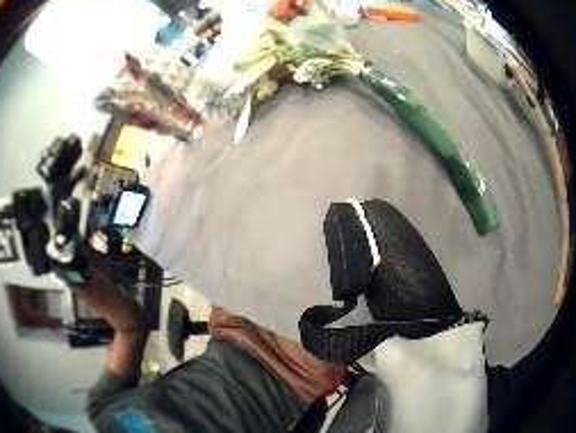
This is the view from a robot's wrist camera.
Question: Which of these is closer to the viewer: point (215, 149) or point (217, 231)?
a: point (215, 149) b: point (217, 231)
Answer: b

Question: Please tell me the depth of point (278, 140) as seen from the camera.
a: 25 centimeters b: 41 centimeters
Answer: a

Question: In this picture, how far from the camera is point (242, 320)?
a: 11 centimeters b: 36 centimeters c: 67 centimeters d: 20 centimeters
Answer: b

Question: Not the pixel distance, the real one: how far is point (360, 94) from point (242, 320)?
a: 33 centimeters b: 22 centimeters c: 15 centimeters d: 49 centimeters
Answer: d

